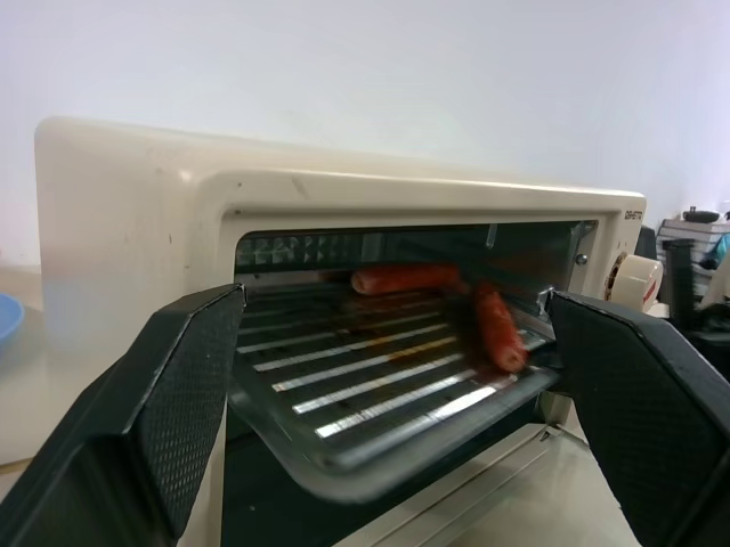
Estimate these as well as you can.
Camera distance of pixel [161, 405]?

63 millimeters

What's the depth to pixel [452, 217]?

185 millimeters

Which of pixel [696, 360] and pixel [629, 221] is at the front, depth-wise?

Pixel [696, 360]

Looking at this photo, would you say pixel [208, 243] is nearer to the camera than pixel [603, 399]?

No

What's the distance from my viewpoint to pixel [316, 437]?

158 millimeters

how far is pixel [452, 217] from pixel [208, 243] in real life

107 millimeters

